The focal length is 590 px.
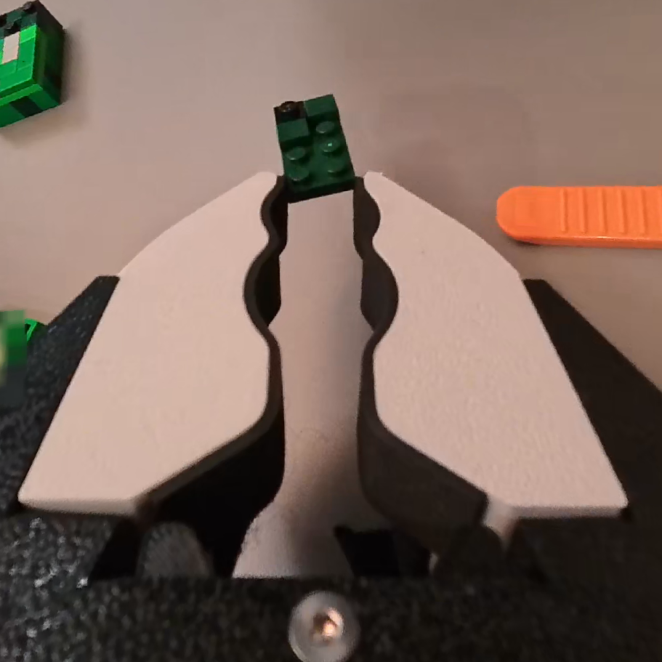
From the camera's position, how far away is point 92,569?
62 mm

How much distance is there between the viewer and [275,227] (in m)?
0.113

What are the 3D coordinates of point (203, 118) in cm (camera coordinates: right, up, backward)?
(-4.7, 8.0, -20.1)

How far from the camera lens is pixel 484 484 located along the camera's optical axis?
7.0 cm

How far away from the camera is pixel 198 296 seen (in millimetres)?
91

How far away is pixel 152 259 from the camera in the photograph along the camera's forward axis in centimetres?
9.7

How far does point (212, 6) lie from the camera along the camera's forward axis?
219 mm

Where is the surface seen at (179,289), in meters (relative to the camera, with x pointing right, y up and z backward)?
(-0.024, 0.008, -0.092)

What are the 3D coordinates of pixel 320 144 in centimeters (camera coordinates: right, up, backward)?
(-0.3, 4.5, -13.0)

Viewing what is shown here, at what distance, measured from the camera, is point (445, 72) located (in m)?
0.179

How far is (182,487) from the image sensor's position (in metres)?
0.069

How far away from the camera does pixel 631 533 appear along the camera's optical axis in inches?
2.63
